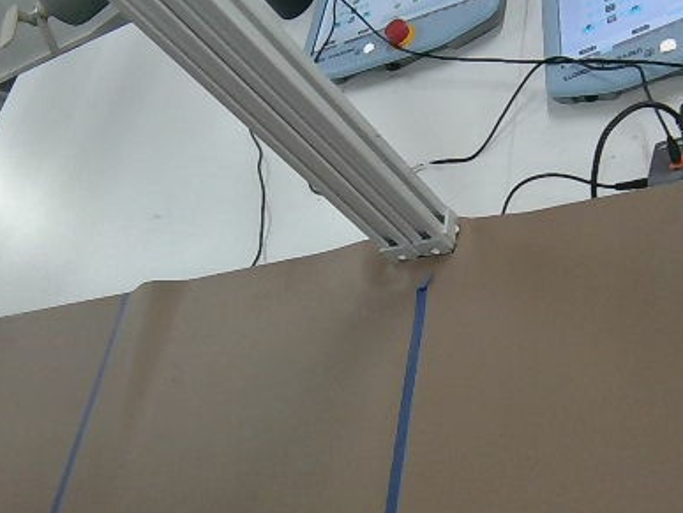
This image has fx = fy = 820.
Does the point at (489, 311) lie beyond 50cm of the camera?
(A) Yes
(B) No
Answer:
A
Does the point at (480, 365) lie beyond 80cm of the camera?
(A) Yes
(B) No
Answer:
B
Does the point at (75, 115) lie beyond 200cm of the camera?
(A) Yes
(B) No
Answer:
B
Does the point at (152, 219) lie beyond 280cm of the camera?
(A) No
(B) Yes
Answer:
A
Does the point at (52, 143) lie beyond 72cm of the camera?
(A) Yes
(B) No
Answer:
A
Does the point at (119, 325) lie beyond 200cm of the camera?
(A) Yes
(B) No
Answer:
B
